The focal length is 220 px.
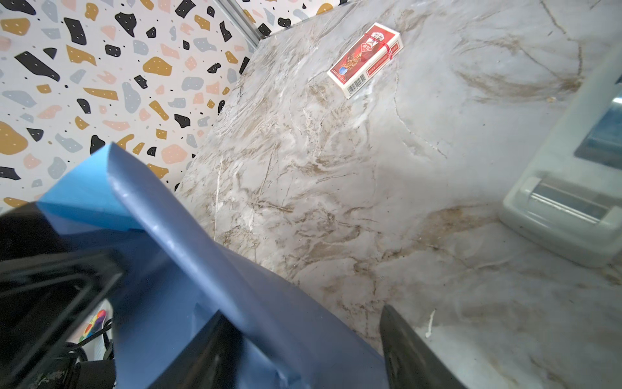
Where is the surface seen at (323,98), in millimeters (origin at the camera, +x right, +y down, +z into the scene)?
(26, -137, 340)

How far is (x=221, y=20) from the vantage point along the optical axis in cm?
61.7

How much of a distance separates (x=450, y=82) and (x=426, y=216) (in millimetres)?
135

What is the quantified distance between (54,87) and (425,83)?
2.292ft

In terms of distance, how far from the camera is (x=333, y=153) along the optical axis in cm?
28.0

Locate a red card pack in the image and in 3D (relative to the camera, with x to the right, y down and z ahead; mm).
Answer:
(365, 58), at (77, -163, 285)

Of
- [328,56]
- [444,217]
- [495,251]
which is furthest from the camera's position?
[328,56]

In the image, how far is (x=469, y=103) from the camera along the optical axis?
20.1cm

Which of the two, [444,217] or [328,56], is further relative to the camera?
[328,56]

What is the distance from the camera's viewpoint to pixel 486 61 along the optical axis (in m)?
0.21

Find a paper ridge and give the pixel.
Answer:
[188, 229]

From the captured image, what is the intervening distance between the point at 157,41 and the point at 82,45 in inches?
5.67

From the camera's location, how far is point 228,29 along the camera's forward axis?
2.077 ft

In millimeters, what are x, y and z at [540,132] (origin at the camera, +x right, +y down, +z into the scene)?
(173, -42, 161)

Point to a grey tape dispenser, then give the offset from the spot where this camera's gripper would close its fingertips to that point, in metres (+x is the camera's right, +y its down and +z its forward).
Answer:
[565,202], offset (0.134, -0.046, 0.017)

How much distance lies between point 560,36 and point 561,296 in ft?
0.63

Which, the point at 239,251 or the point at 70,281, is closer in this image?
the point at 70,281

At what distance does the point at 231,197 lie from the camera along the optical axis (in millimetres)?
393

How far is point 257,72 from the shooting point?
0.55m

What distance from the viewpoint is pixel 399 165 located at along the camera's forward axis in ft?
0.72
